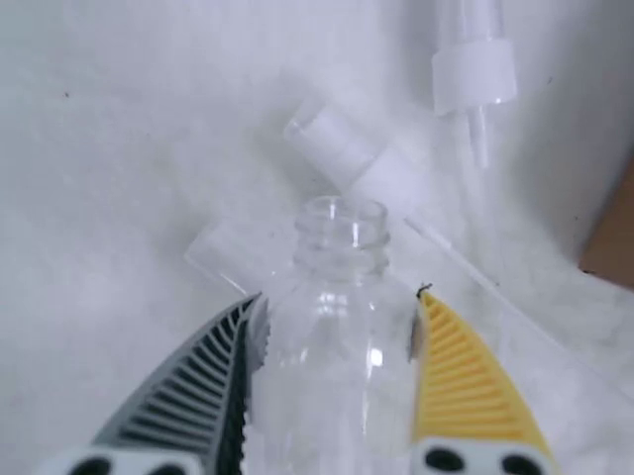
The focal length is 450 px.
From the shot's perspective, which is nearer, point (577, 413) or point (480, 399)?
point (480, 399)

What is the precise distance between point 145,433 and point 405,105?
11.2 centimetres

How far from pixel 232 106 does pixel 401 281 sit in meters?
0.08

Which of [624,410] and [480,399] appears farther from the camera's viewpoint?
[624,410]

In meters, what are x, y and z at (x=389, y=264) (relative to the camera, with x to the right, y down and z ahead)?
(0.023, 0.008, 0.144)

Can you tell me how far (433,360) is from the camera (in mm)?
123

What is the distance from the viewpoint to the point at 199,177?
0.459 ft

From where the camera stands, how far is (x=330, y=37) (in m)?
0.14

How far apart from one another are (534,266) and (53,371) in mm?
161

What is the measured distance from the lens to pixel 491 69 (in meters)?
0.13

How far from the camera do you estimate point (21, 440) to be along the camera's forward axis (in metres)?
0.15

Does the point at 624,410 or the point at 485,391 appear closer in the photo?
the point at 485,391

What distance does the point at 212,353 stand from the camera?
118 mm

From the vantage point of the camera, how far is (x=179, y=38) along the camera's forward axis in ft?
0.44

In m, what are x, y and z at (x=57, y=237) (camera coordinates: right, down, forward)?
(-0.083, 0.000, 0.142)

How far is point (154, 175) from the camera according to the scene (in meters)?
0.14

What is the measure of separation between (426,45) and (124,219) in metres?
0.11

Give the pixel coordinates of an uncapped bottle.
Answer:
(342, 233)
